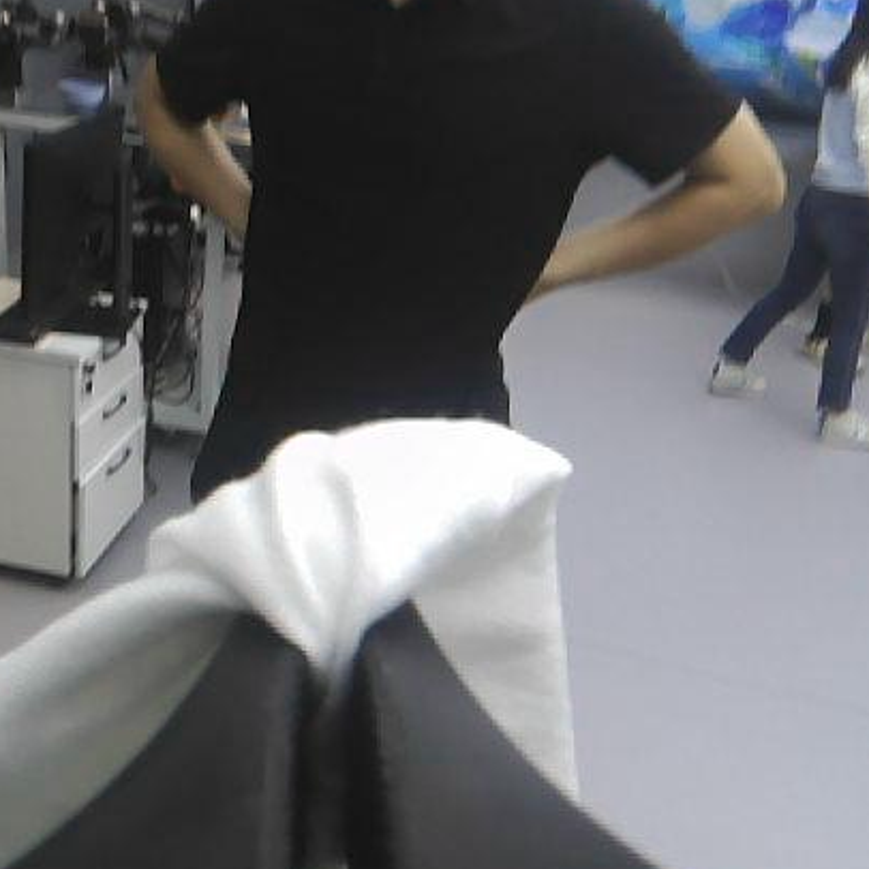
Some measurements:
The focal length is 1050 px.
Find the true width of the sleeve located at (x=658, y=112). 6.7 inches
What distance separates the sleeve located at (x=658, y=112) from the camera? 46.3 inches
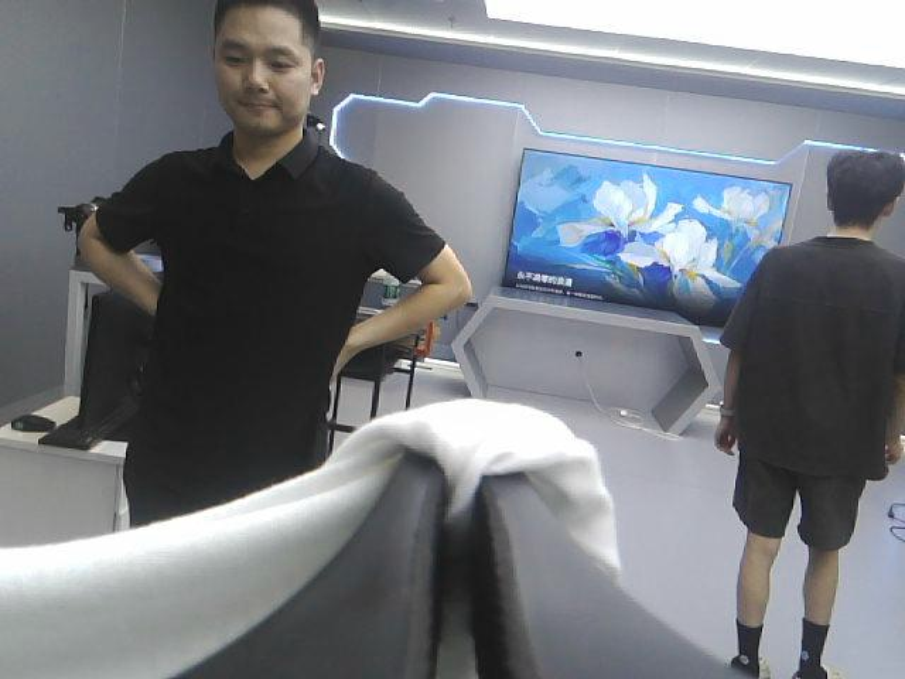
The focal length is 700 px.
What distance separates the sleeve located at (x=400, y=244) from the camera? 50.4 inches
